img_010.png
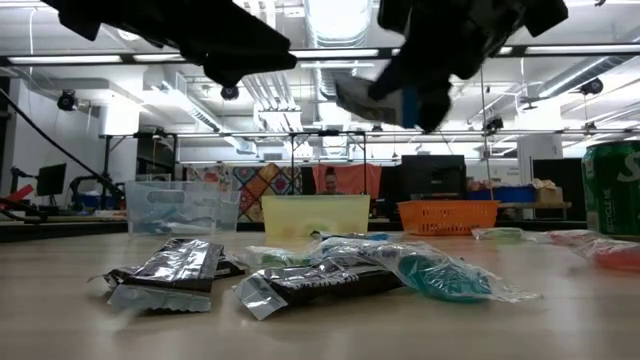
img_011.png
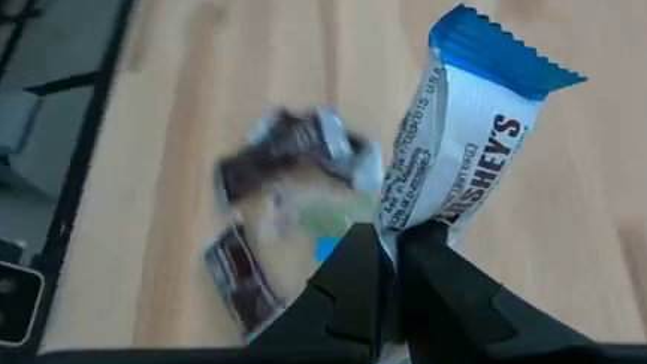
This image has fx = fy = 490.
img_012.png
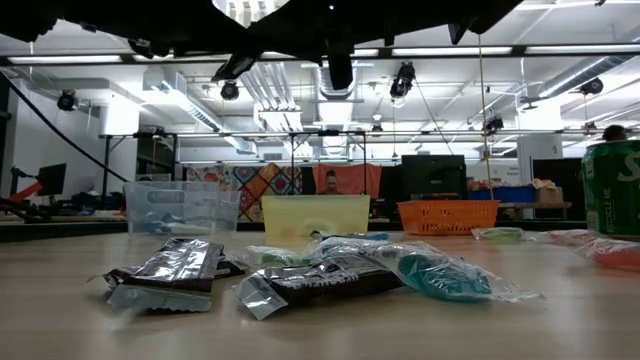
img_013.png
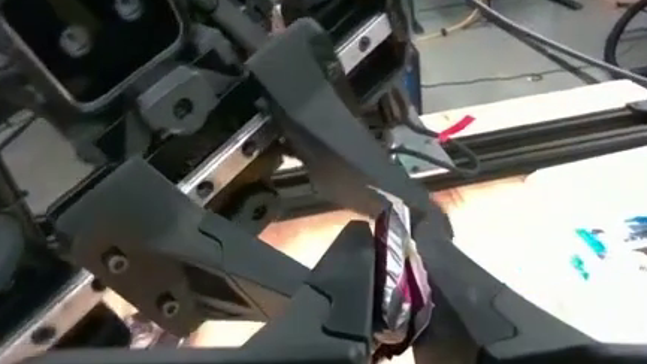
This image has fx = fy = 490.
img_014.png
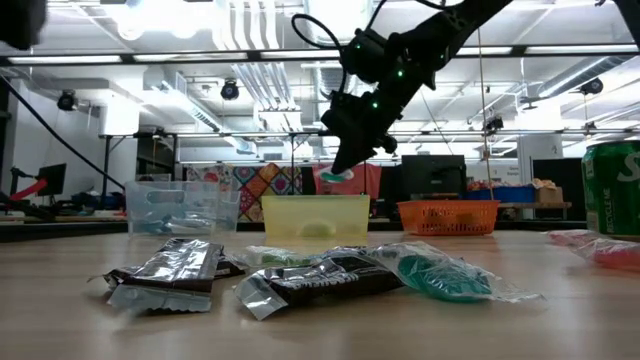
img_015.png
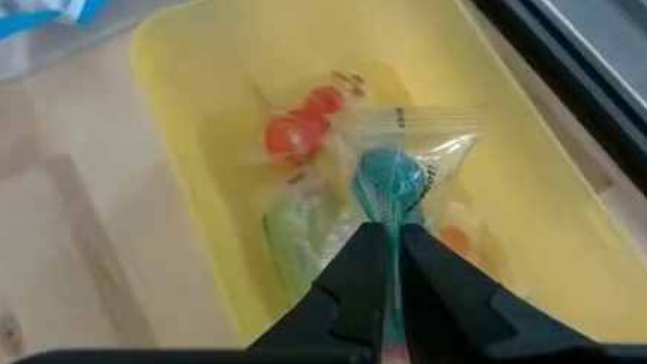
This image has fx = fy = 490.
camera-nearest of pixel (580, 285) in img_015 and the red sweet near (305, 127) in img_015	Pixel (580, 285) in img_015.
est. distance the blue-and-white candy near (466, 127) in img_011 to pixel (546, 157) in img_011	15.7 cm.
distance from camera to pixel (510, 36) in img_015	26.0 cm.
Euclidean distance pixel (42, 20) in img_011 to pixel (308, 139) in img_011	242.7 cm.
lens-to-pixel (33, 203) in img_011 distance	34.6 cm.
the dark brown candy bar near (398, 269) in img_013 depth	8.7 cm.
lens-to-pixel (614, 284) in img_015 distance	16.6 cm.
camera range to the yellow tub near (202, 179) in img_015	22.5 cm.
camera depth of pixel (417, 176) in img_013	49.2 cm.
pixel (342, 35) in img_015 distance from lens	23.2 cm.
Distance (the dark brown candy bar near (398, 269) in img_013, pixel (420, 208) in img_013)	2.9 cm.
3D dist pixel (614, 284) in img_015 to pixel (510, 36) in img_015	15.0 cm.
